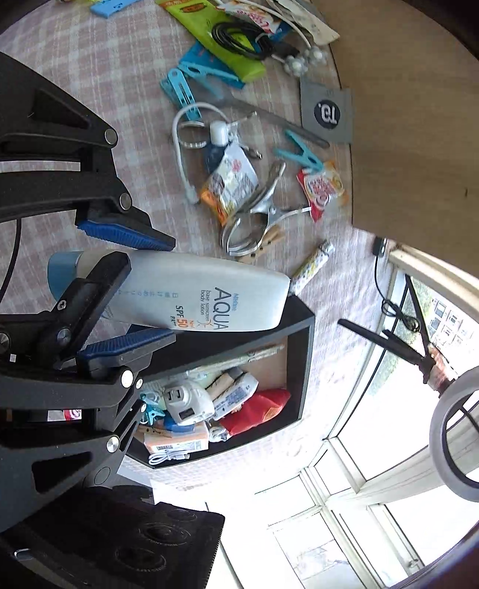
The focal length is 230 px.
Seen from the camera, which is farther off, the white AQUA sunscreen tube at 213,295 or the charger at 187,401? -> the charger
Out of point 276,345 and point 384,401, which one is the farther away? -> point 384,401
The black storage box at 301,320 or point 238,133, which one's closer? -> point 238,133
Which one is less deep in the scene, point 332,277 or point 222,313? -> point 222,313
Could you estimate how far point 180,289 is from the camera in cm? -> approx. 10.8 cm
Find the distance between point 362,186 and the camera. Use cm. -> approx. 21.6 cm
